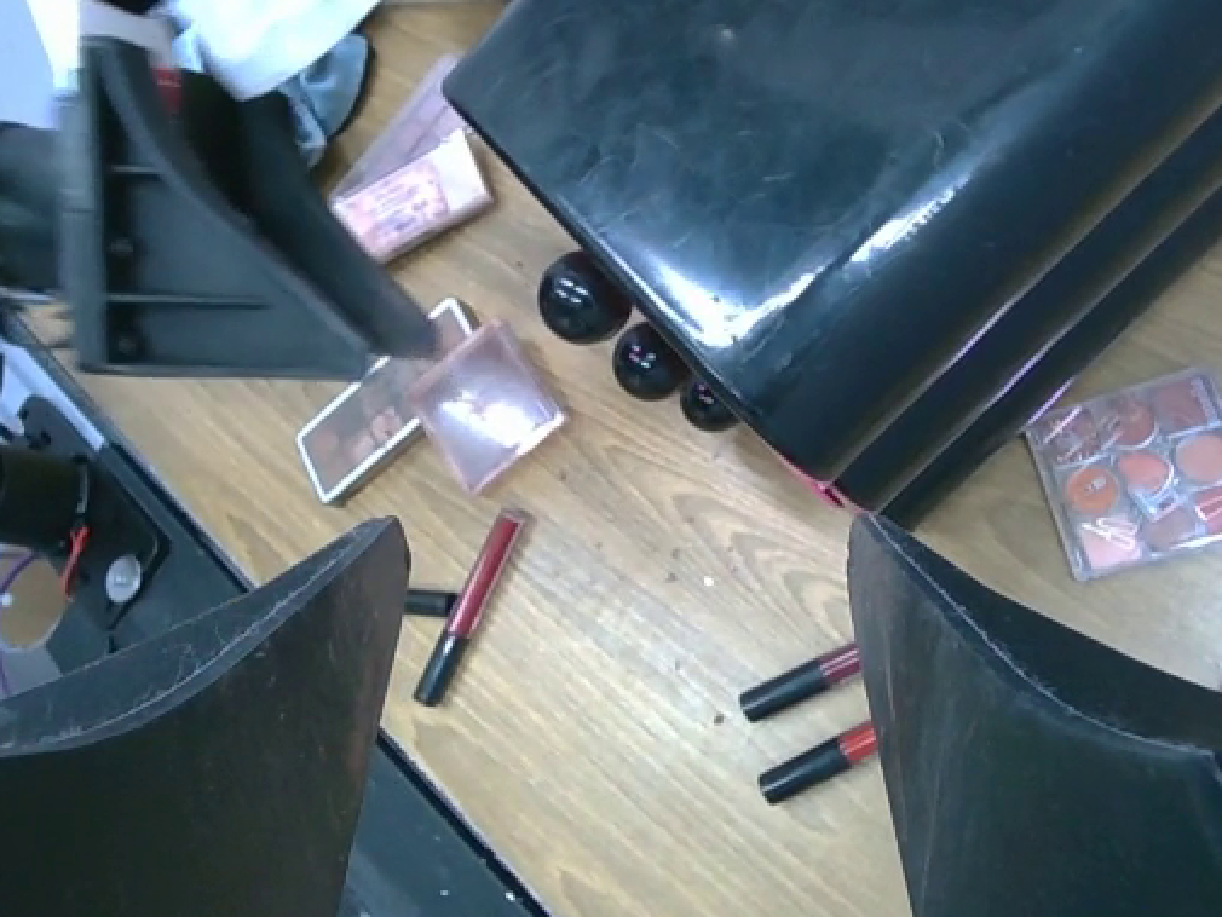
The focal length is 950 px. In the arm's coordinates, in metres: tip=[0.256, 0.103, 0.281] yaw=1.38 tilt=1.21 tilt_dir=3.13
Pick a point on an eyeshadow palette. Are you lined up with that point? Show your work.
Eyeshadow palette: pixel (1143, 465)
Spot straight below the gripper: (926, 635)
Offset right in the image ≈ 0.087 m
Offset up in the image ≈ 0.059 m
Image right, in the arm's axes = (cos(yaw), sin(yaw)) = (cos(1.38), sin(1.38)) = (0.190, 0.982)
Image up, in the arm's axes = (-sin(yaw), cos(yaw)) = (-0.982, 0.190)
Move = offset right * image right + offset up * image up = 0.087 * (0.190, 0.982) + 0.059 * (-0.982, 0.190) = (-0.041, 0.097) m
New position = tip + move = (0.256, 0.103) + (-0.041, 0.097) = (0.215, 0.200) m
Length of the move = sqrt((-0.041)^2 + 0.097^2) = 0.105 m
Lined up (within 0.02 m)? 0.105 >= 0.02, so no
